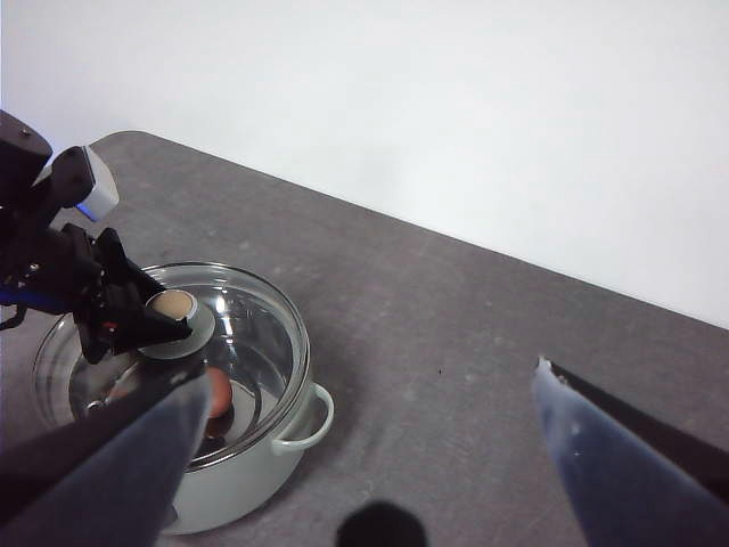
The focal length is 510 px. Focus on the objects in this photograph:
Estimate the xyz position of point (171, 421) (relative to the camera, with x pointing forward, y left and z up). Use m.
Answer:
(0.107, 0.042, -0.031)

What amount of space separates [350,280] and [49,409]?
0.438 m

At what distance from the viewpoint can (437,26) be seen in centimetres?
69.9

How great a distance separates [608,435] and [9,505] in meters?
0.098

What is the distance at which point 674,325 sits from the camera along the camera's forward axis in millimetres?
785

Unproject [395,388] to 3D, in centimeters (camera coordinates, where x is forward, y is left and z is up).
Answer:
(65.5, -2.8, -14.8)

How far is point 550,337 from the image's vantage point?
74.3 cm

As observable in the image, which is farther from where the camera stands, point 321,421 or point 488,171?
point 488,171

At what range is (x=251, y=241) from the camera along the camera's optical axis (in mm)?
836

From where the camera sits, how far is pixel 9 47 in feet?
3.451

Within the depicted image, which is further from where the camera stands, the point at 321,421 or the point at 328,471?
the point at 321,421

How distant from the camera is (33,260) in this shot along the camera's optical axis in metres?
0.369

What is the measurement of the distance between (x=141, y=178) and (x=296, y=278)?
0.385 m

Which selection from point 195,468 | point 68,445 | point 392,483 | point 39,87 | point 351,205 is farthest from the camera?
point 39,87

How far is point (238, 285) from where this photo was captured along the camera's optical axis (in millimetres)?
567

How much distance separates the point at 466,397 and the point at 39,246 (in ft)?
1.610

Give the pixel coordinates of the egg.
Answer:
[218,393]

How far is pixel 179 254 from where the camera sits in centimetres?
79.3
